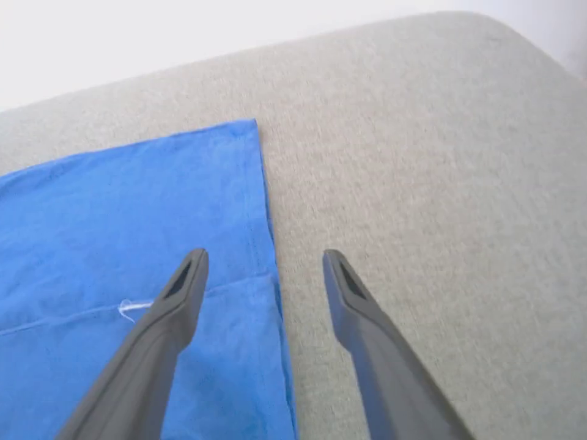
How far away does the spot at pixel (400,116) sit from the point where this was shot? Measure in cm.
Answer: Around 27.3 cm
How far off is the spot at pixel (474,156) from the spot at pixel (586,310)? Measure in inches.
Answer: Around 4.9 in
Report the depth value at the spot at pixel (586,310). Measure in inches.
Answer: Around 7.3 in
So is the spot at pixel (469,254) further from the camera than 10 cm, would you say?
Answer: Yes
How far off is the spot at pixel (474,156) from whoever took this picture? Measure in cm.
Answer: Around 24.5 cm
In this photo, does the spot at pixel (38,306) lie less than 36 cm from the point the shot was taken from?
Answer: Yes
